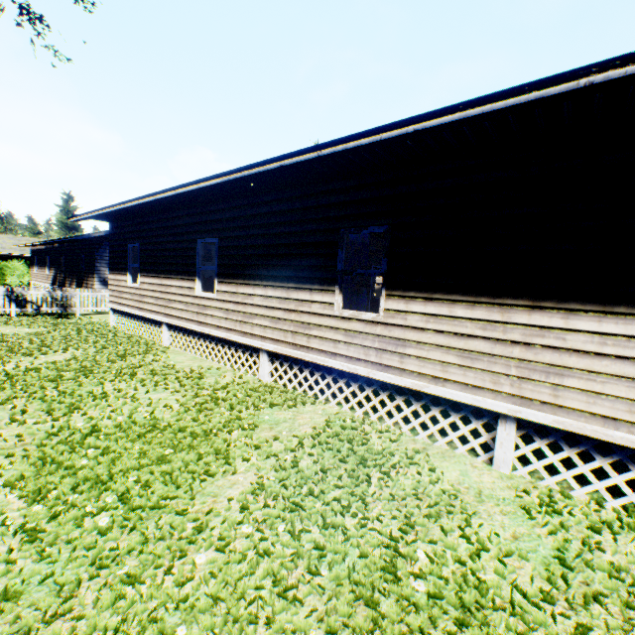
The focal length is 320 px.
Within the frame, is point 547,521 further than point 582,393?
No

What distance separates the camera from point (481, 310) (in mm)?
4445

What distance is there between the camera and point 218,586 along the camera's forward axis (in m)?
2.47

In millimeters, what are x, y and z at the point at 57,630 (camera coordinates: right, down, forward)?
(-1732, 2082, 2111)

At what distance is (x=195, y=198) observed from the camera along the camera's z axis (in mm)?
8195

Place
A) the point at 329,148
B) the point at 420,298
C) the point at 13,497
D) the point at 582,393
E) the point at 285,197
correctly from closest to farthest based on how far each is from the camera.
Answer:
1. the point at 13,497
2. the point at 582,393
3. the point at 329,148
4. the point at 420,298
5. the point at 285,197

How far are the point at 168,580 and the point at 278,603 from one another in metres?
0.93

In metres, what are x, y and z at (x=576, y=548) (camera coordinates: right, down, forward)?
(2.55, 2.27, 3.12)

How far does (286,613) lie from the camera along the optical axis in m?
2.34

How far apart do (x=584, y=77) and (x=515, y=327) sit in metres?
2.66

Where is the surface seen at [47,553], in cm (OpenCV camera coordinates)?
(-230, 201, 271)

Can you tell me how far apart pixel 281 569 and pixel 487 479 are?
9.65 ft

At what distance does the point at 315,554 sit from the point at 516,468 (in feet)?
10.6

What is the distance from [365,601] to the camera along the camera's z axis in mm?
2434

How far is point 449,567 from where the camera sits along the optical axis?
9.30ft

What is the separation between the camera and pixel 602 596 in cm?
262

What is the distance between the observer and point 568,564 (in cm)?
286

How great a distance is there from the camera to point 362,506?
3.52 metres

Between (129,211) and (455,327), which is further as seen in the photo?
(129,211)

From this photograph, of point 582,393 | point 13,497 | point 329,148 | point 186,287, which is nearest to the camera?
point 13,497

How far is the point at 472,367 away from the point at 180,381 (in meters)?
5.86

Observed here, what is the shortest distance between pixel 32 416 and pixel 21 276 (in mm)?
39097

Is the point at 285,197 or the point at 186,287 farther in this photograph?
the point at 186,287
